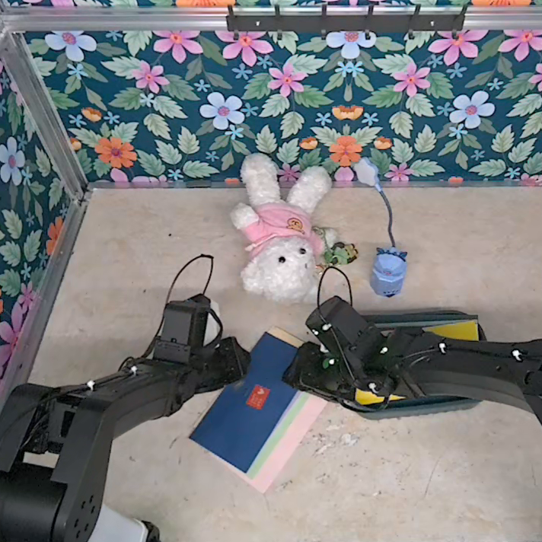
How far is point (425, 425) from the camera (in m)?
0.890
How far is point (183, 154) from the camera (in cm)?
120.2
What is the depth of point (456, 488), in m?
0.834
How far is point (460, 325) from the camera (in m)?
0.928
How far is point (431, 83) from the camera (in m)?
1.072
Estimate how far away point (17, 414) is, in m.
0.479
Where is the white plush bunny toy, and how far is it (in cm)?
(283, 245), 99.0 cm
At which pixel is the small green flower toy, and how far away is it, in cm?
(344, 254), 108.5 cm
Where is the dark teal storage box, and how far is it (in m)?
(416, 324), 0.923 m
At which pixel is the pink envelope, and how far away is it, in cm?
(312, 406), 91.0 cm
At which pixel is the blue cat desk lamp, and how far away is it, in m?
(389, 268), 0.986 m
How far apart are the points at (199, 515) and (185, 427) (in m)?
0.135
